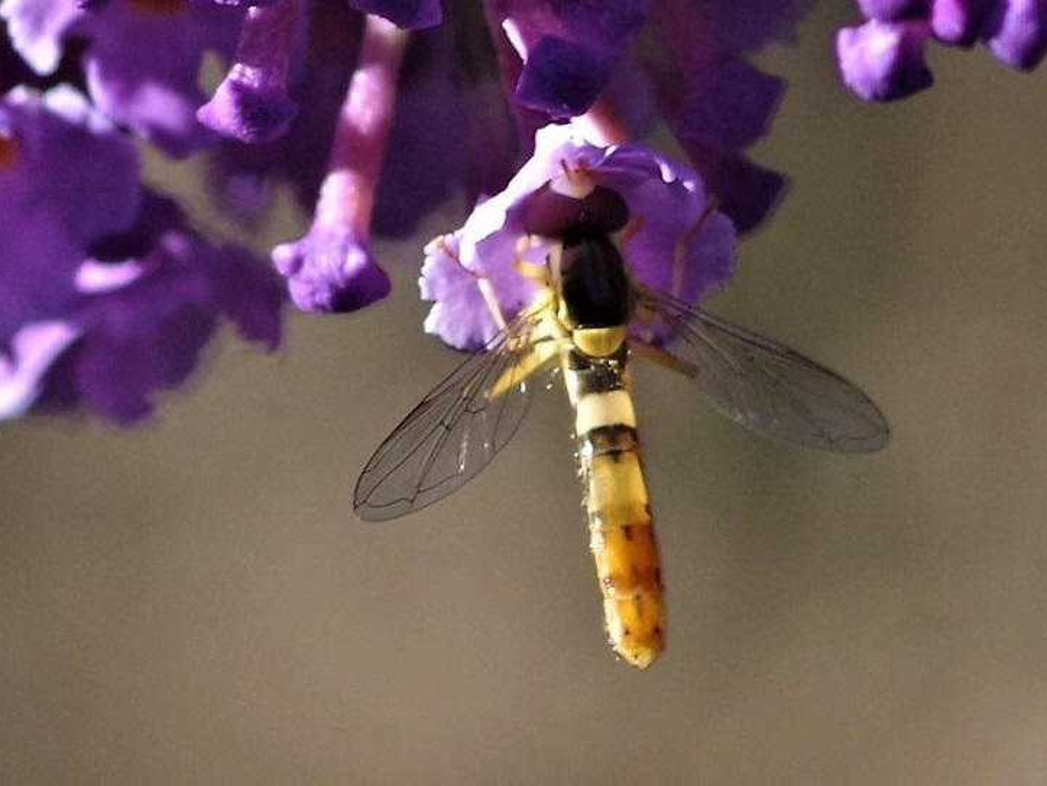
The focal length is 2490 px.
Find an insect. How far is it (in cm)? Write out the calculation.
Location: (606, 404)
Edge pixels: (372, 456), (849, 382)
Span in the image = sqrt((849 - 372)^2 + (456 - 382)^2) = 483 px
True span ≈ 1.1 cm
Distance = focal length * true span / span in the image = 2490 * 1.1 / 483 = 5.7 cm
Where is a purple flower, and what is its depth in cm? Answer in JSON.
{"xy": [576, 170], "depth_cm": 4.9}
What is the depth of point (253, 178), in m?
0.054
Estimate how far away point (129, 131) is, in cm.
5.2
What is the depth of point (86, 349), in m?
0.055
